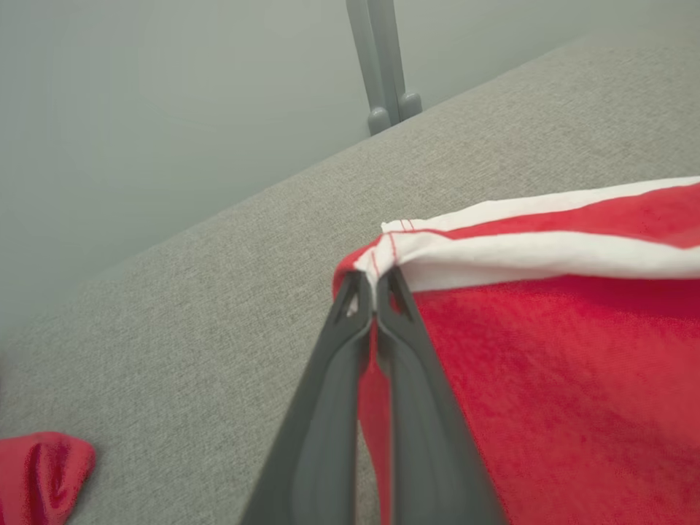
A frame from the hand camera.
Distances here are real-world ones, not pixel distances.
[request] How far is it from the point at (14, 233) over to the point at (92, 340)?
[reply] 40.1 cm
[request] Checking: how far is the point at (44, 279) from my camera right now?
[reply] 53.2 cm
[request] How far is the grey upright post at (383, 65) from me, looking through this camera?
[reply] 54.9 cm
[request] For this image, determine the depth of the point at (201, 445).
[reply] 16.1 cm
[request] Tell me how far into the scene the point at (5, 198) sits, measured from the camera.
[reply] 44.6 cm
[request] camera distance: the point at (605, 146) less than the point at (14, 233)? Write 1 for yes and 0 for no.
[reply] 1
[request] What's the depth of the point at (163, 370) in this frame?
[reply] 19.3 cm
[request] Can you measure the grey upright post at (383, 65) to the point at (44, 279)?
[reply] 61.9 cm
